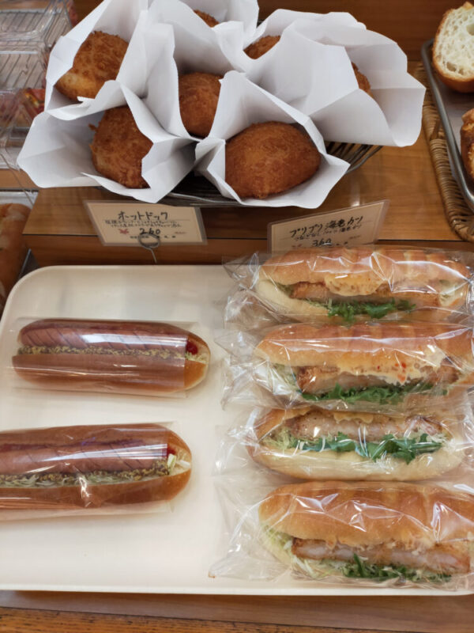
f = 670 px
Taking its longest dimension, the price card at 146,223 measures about 9.2 cm.
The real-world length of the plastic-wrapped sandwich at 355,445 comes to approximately 16.0 cm.
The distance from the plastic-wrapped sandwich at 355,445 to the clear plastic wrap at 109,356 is 20.0 cm.
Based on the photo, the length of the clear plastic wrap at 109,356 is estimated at 15.5 cm.
